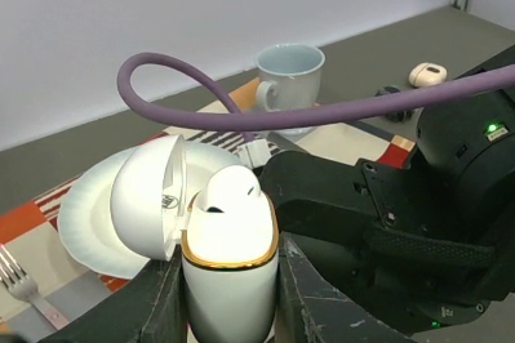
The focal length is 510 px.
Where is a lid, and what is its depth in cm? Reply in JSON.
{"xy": [149, 191], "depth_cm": 10.8}
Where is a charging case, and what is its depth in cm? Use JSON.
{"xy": [229, 243], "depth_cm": 11.1}
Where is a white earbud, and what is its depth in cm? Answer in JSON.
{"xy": [426, 74], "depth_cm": 71.7}
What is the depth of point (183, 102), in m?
0.76
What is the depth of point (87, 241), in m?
0.49
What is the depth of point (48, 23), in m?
0.66
